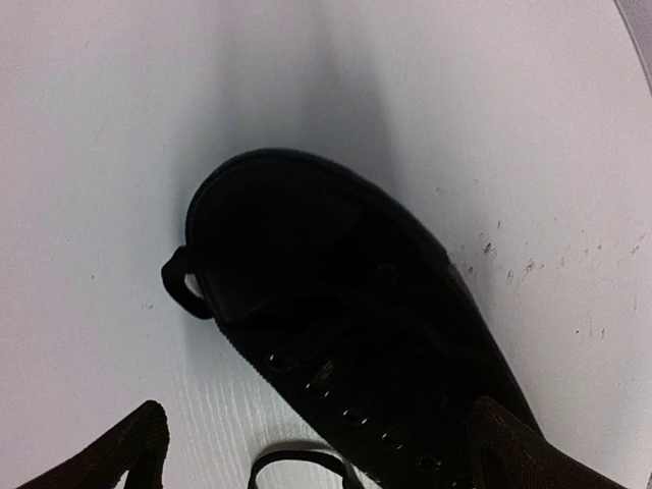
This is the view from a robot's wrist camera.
(1) How far is the spot at (439,185) away from the spot at (490,178) in centimeters? Number only.
Solution: 2.7
(2) How far is the spot at (97,366) away from the spot at (472,79) in centimeters? Number only.
Solution: 25.7
(3) How far is the spot at (102,360) away from the spot at (236,35) in centimeters? Number only.
Solution: 19.4
